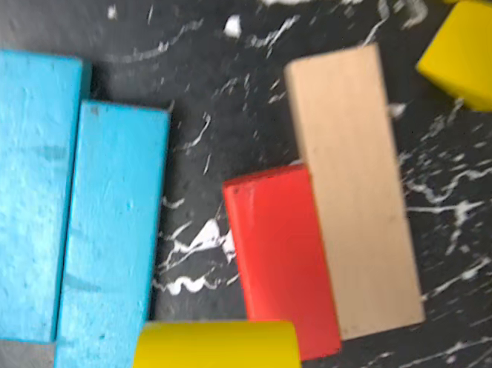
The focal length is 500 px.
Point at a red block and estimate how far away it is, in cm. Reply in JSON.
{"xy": [271, 211], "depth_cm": 16.4}
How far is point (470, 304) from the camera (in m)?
0.183
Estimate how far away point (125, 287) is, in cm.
16.4
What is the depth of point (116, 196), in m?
0.163
